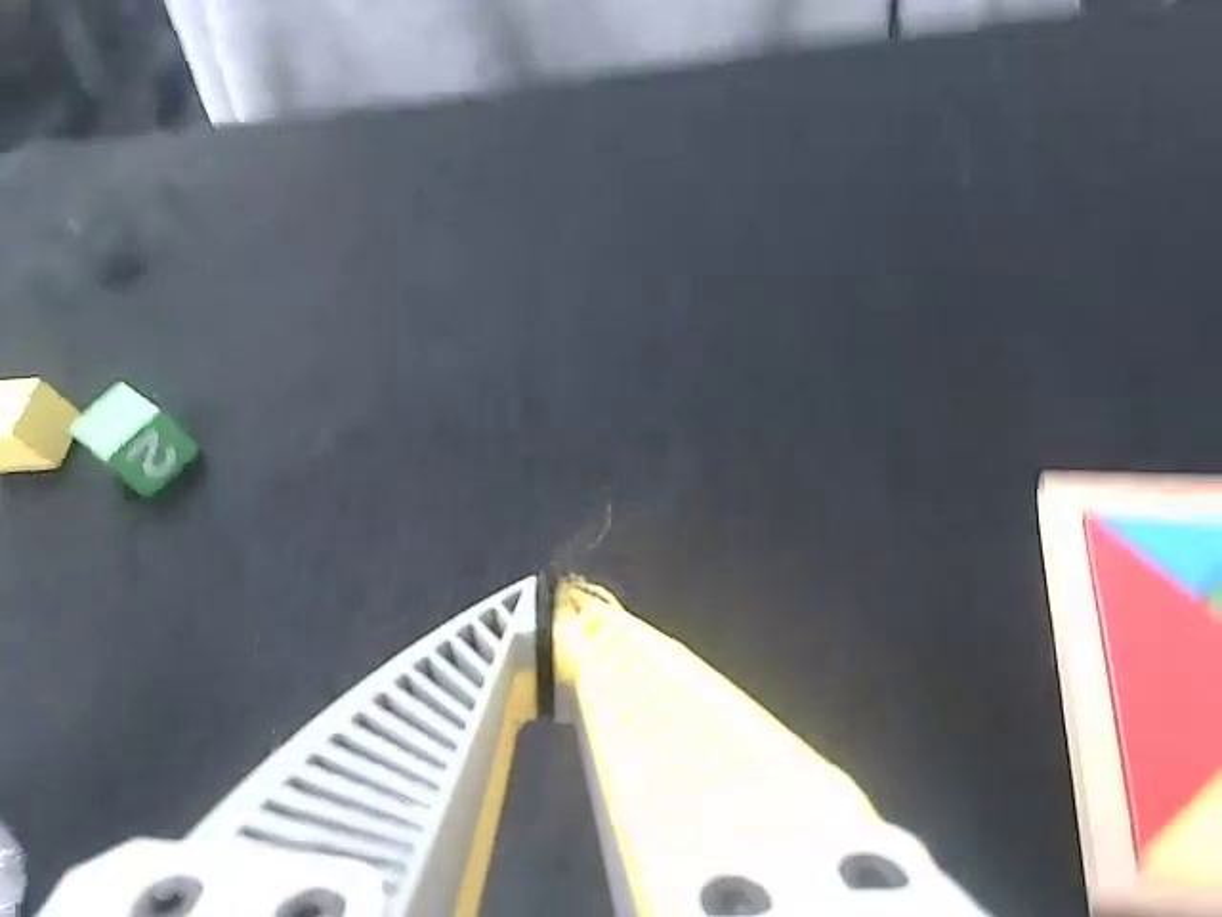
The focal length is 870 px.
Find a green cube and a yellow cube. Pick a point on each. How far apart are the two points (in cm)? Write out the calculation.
Green cube: pixel (121, 428), depth ≈ 34.5 cm
Yellow cube: pixel (35, 415), depth ≈ 37.0 cm
Gap in the image plane ≈ 5.0 cm
Depth gap = 37.0 - 34.5 = 2.5 cm
Total distance = √(gap in the image plane² + depth gap²) = √(5.0² + 2.5²) = 5.6 cm
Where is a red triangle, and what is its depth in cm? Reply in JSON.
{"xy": [1159, 631], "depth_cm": 24.5}
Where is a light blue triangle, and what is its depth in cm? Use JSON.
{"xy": [1186, 549], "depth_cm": 25.7}
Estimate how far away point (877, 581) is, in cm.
27.4
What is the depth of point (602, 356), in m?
0.35
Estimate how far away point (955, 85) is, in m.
0.38
